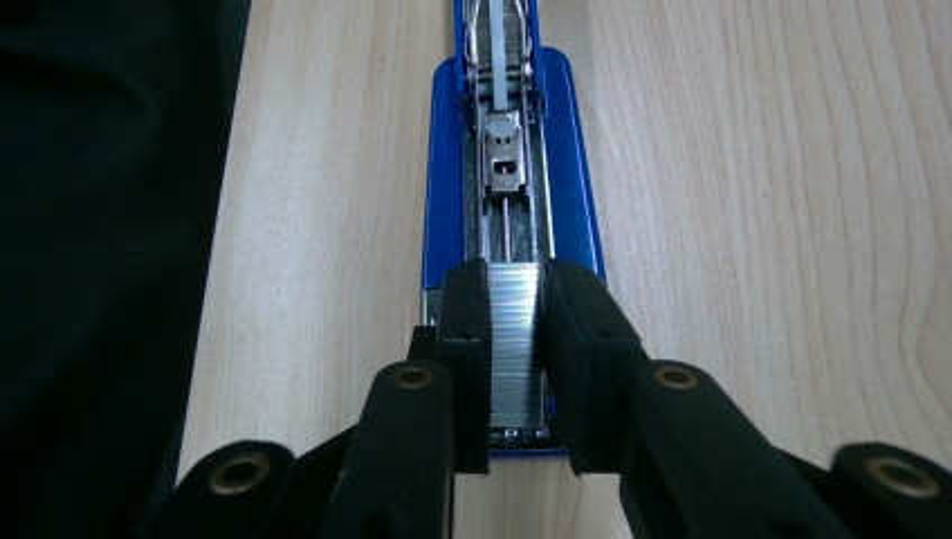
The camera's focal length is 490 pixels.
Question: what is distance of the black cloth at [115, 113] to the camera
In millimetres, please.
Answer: 207

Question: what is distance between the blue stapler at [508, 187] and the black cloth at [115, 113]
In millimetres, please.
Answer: 183

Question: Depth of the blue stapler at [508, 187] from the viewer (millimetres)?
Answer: 134

